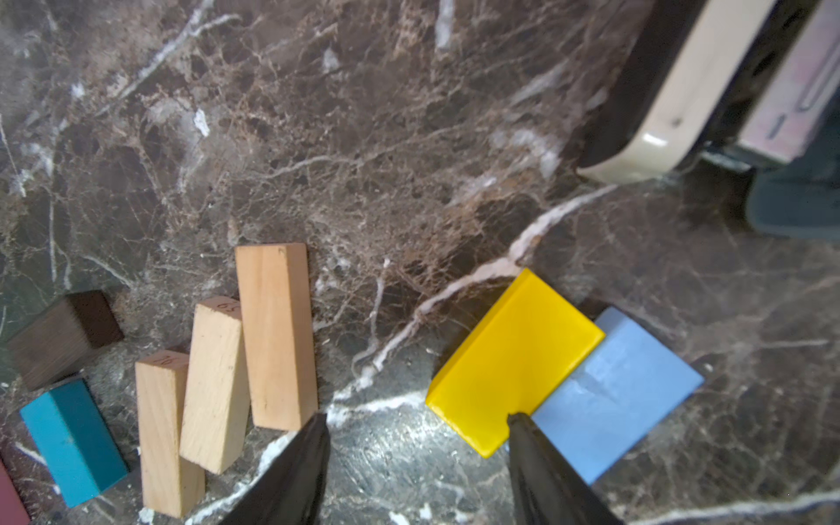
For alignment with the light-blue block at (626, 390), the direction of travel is right.
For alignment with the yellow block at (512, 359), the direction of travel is right.
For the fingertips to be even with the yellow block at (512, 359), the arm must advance 15 mm.
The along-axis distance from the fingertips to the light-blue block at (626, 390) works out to 6 mm.
